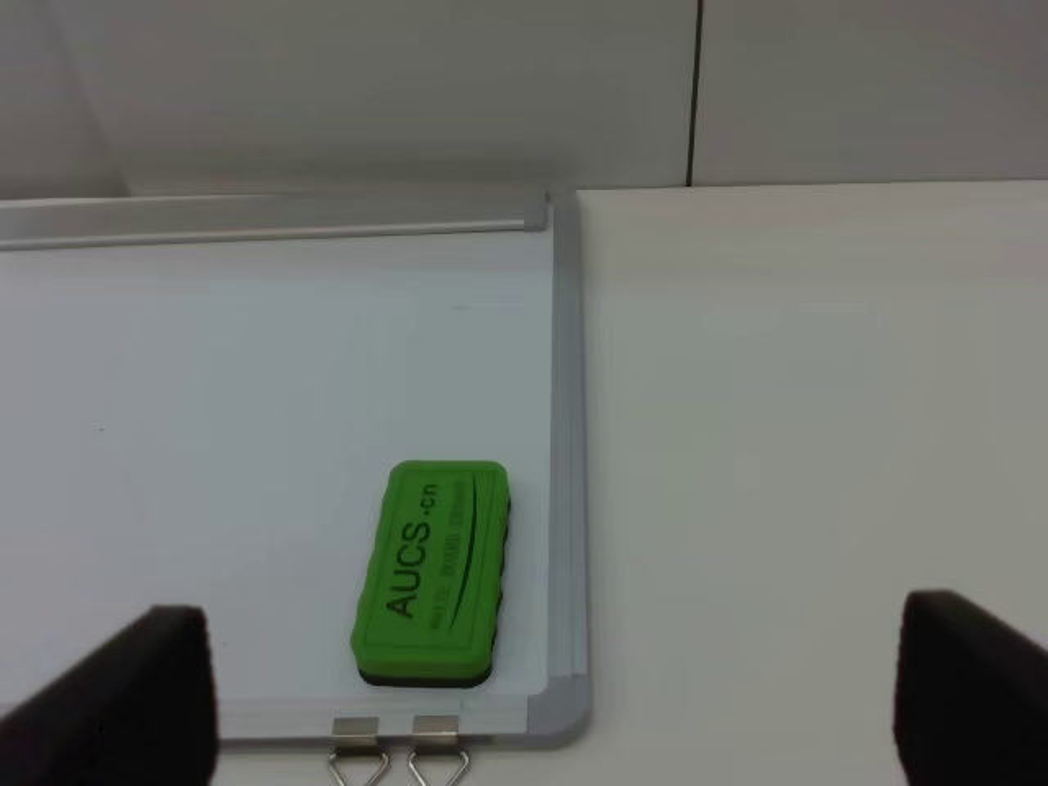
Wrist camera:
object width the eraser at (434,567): 6 cm
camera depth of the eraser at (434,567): 42 cm
